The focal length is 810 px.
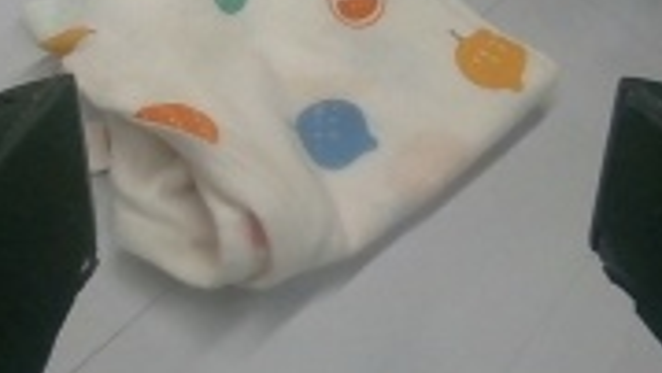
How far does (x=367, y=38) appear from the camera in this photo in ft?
0.969

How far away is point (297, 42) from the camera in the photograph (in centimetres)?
28.3

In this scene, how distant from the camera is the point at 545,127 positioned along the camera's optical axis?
30.8 centimetres

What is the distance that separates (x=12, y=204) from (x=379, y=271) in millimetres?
180

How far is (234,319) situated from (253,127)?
58 millimetres

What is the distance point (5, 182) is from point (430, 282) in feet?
0.622

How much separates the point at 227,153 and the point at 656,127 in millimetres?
148

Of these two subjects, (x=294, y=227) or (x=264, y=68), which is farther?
(x=264, y=68)

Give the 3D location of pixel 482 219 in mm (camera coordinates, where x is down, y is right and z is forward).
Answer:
(12, 51, 277)

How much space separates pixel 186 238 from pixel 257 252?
0.024 meters

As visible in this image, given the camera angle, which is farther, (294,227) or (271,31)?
(271,31)

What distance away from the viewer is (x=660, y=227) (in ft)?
0.329

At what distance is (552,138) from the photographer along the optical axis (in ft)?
1.001

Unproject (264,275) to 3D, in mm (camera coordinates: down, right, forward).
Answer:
(26, -19, 229)

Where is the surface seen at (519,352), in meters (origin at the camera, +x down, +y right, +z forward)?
(0.052, 0.058, 0.253)

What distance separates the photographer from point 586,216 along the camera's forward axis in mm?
288

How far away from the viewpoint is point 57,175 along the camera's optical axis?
98 millimetres

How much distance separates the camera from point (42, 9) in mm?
261

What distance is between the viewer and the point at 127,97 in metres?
0.233

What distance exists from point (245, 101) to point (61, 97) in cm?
15.2
